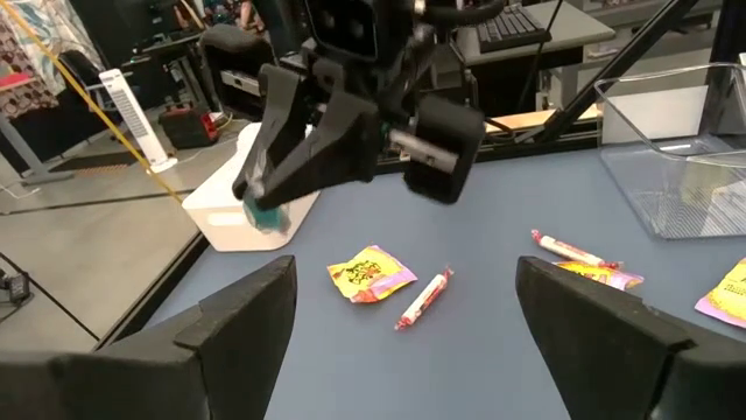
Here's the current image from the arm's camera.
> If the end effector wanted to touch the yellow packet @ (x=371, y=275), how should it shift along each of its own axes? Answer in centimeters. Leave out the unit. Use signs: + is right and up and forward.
(-1.6, -14.9, 26.7)
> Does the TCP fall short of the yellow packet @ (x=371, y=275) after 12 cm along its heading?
Yes
